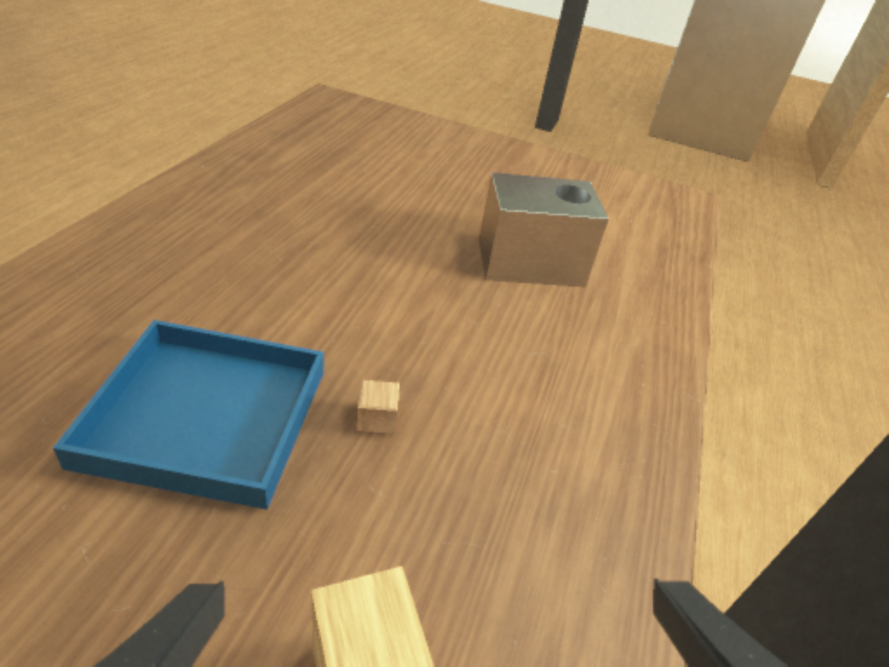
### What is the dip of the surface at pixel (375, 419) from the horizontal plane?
90°.

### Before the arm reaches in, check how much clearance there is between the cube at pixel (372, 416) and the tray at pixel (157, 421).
0.029 m.

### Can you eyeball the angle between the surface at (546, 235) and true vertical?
0°.

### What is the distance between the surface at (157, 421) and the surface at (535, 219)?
0.295 m.

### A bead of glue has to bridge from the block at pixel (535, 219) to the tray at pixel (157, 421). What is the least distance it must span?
0.166 m.

